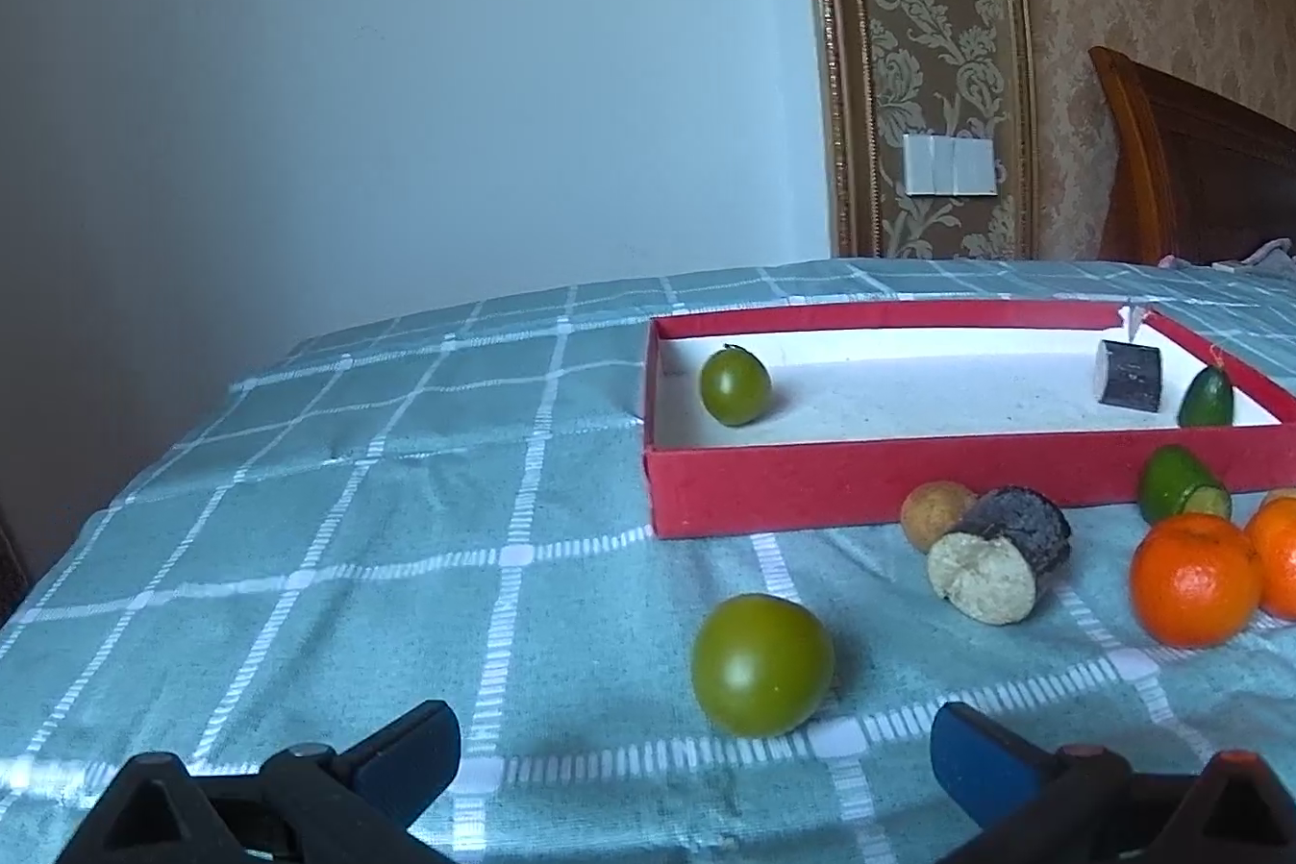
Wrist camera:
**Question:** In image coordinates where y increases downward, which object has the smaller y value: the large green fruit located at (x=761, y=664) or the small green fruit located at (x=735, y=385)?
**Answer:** the small green fruit

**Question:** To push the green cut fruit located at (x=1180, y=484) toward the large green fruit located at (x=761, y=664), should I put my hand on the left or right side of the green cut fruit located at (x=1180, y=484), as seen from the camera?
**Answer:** right

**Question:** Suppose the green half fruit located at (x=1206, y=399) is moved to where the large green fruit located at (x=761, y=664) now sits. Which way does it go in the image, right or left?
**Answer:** left

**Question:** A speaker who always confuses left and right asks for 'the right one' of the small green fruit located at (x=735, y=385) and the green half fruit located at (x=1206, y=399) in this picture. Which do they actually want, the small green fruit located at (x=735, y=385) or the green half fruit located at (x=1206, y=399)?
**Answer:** the small green fruit

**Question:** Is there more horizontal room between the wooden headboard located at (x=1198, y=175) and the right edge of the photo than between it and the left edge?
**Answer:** no

